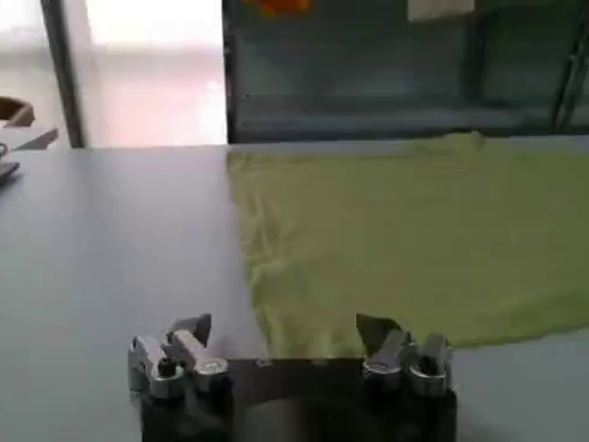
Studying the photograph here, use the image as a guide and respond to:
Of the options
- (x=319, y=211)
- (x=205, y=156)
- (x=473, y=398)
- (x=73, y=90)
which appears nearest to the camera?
(x=473, y=398)

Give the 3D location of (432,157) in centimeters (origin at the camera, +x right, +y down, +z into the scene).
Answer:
(19.7, -9.1, 59.0)

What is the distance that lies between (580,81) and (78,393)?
1414mm

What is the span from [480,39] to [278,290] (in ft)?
5.255

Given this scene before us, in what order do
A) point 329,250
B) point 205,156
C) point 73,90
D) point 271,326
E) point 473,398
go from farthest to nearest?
point 73,90 > point 205,156 > point 329,250 > point 271,326 > point 473,398

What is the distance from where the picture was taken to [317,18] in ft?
4.669

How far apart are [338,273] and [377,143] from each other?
423mm

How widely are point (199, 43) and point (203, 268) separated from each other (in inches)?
60.28

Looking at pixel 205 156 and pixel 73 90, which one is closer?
pixel 205 156

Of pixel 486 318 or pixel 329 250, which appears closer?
pixel 486 318

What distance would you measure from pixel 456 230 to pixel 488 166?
23.4 centimetres

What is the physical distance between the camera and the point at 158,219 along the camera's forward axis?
0.379 metres

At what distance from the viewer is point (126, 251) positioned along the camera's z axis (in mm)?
320

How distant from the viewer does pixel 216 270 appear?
0.975 ft

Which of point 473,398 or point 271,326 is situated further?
point 271,326

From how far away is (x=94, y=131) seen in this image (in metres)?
1.700

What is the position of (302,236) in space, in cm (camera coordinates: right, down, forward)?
(0.7, 1.3, 34.9)

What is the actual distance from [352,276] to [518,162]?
41.0cm

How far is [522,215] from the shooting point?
0.404 metres

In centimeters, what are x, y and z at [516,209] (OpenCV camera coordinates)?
(22.3, -1.1, 41.7)

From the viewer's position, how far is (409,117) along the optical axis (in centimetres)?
125.5

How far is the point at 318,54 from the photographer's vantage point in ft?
4.837

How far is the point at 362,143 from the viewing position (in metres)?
0.668
